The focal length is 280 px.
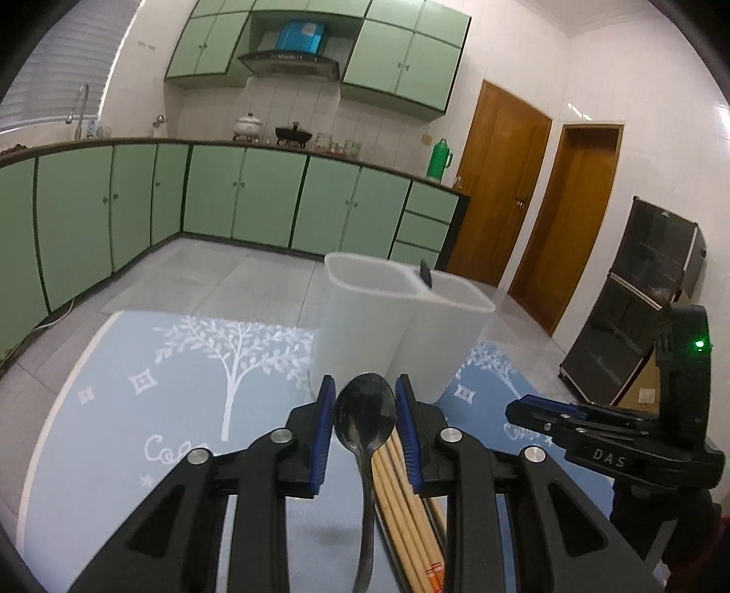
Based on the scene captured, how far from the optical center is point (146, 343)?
8.98 inches

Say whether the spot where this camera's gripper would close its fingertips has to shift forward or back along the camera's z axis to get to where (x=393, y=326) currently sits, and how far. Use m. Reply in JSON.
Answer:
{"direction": "forward", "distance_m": 0.080}

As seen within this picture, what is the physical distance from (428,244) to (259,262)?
48.10 inches

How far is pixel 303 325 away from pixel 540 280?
232.9 centimetres

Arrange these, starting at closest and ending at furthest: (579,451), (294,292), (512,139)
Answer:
(579,451), (294,292), (512,139)

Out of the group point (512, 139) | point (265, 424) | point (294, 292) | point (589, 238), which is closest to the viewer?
point (265, 424)

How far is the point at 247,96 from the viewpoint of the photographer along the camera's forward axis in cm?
178.4

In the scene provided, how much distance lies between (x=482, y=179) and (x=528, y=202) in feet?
1.99

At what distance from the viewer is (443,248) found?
2.05 metres

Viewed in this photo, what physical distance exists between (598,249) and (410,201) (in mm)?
1543

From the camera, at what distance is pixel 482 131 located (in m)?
2.05

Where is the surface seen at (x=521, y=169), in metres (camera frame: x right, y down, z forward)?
(1.567, -1.405, 2.228)

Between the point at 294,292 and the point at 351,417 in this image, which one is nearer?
the point at 351,417

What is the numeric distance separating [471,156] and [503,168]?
0.36 metres

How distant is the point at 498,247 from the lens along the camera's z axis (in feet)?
8.66

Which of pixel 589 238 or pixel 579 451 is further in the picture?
pixel 589 238

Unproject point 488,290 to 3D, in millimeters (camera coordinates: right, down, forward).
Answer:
(1252, -195, 2629)

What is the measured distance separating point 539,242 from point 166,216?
3.32 m

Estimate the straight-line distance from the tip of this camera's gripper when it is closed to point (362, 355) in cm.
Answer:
8.9

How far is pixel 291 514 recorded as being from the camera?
0.474 feet

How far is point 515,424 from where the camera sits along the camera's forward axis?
17.3 cm

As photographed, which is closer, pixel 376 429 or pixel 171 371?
pixel 376 429

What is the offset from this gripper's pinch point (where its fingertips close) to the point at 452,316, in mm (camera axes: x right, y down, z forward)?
(70, -30, 85)

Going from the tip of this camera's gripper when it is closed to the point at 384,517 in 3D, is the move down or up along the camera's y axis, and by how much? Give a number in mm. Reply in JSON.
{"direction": "down", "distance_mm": 109}

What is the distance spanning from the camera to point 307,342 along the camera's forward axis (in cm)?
31.6

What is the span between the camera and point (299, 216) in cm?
188.1

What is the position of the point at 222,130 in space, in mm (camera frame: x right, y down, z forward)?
(-1285, -1626, 1910)
